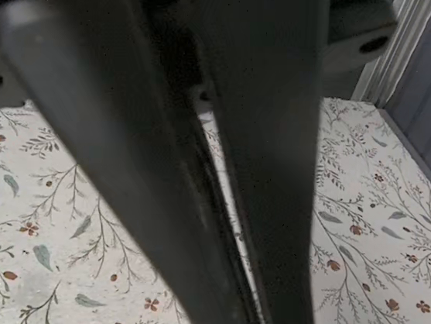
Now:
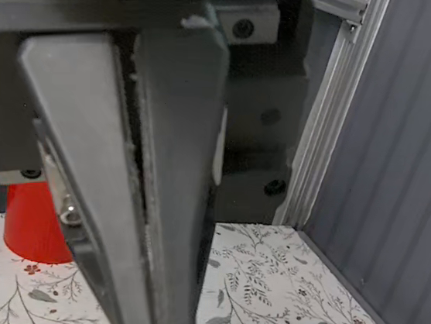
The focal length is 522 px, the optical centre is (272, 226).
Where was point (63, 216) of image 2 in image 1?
moved
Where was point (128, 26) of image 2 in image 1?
moved
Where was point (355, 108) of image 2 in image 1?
out of view
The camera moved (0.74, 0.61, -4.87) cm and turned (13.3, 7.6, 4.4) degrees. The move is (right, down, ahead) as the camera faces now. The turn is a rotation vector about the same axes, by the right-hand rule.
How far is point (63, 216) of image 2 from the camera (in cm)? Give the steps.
Match in image 1: it moved, so can't triangulate
Depth by eye ≈ 14.6 cm
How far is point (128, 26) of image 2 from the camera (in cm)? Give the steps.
Match in image 1: it moved, so can't triangulate
Depth by eye ≈ 11.9 cm
